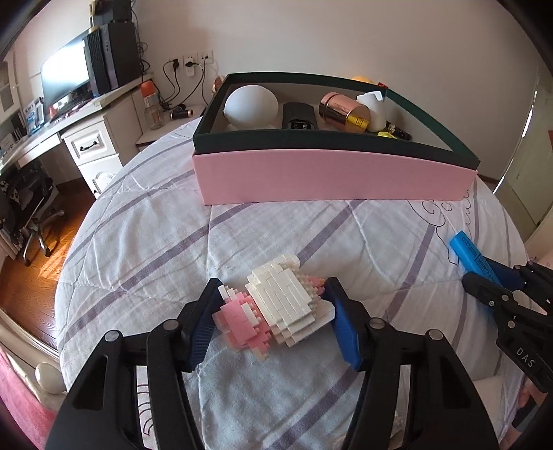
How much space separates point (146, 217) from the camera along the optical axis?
0.485 feet

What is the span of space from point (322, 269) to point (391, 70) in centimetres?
148.1

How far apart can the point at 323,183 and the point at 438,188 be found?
0.128 meters

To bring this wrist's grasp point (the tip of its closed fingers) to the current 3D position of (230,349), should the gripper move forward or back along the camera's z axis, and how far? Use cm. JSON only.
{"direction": "back", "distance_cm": 3.7}

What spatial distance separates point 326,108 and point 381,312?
234mm

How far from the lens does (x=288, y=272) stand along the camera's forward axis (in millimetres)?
97

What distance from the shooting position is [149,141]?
0.831 meters

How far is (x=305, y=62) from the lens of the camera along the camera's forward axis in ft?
3.025

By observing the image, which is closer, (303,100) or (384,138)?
(384,138)

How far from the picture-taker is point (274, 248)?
13.5cm

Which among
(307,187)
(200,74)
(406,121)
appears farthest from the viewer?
(200,74)

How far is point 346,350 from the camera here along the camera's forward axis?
2.84 inches

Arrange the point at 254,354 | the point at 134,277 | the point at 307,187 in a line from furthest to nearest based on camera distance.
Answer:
the point at 307,187, the point at 134,277, the point at 254,354

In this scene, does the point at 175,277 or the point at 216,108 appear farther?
the point at 216,108

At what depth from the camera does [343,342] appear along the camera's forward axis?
0.079 m

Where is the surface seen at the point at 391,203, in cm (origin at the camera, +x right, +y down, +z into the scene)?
(10.6, -2.2, 16.7)

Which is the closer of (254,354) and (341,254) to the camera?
(254,354)

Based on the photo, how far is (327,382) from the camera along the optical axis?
0.271 ft

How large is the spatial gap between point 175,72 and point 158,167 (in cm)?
114.9

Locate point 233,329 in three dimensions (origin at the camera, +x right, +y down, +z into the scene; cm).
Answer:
(-1.7, 4.6, 8.8)

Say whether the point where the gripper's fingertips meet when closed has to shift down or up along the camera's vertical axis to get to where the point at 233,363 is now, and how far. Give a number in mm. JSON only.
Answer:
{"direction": "down", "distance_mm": 32}

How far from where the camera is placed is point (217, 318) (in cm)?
9.4

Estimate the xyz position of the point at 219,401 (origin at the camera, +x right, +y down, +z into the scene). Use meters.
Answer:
(-0.025, 0.083, 0.075)

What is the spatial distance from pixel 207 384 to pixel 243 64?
1.292m

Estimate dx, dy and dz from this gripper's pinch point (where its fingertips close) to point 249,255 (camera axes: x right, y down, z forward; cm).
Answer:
(-1.4, -1.7, 0.0)

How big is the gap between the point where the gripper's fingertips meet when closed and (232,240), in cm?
3.8

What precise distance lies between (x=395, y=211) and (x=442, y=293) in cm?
8.1
